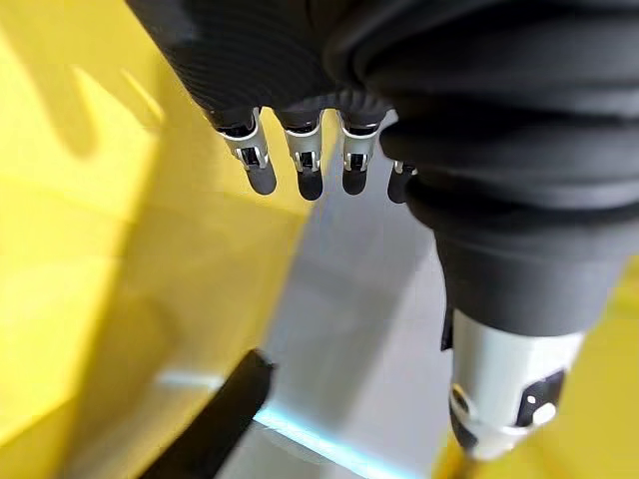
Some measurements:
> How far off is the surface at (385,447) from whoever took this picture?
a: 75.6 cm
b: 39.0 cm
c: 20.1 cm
a
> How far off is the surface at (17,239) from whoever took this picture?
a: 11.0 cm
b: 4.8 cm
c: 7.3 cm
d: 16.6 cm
d
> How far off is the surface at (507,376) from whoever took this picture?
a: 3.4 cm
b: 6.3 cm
b
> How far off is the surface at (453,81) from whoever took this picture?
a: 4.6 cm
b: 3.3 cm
a
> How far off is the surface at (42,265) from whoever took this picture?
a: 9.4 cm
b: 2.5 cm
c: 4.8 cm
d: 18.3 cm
d
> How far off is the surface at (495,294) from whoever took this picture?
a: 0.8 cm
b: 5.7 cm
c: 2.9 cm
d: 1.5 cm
b
